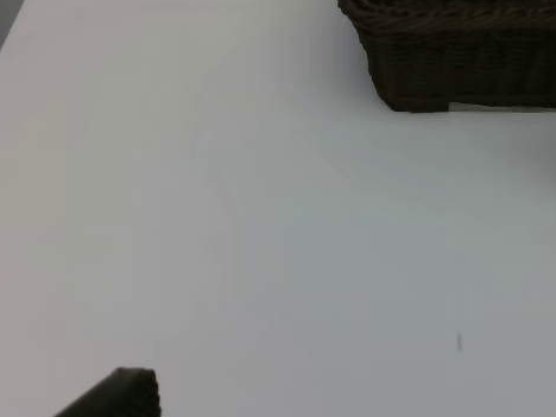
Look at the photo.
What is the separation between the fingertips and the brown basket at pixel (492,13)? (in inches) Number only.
14.7
